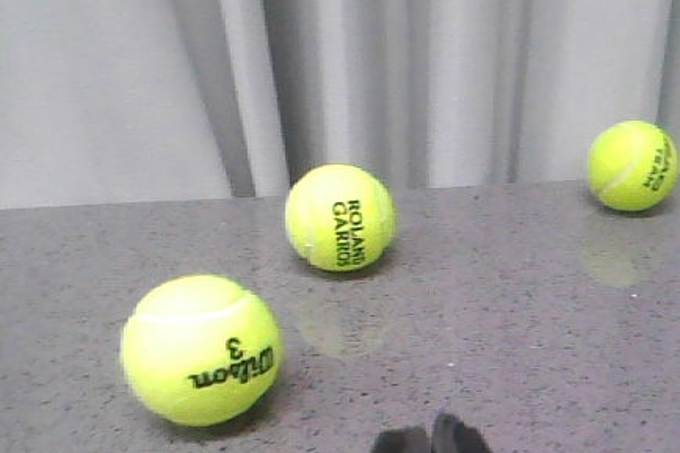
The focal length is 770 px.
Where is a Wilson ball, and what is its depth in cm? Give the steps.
Position in the image: (201, 351)
Endpoints: (144, 404), (255, 293)
Span in pixels = sqrt((255 - 144)^2 + (404 - 293)^2) = 157 px
Real span: about 6.6 cm
Depth = focal length * real span / span in pixels = 770 * 6.6 / 157 = 32.4 cm
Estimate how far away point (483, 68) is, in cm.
57.7
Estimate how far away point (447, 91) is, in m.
0.581
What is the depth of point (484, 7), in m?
0.551
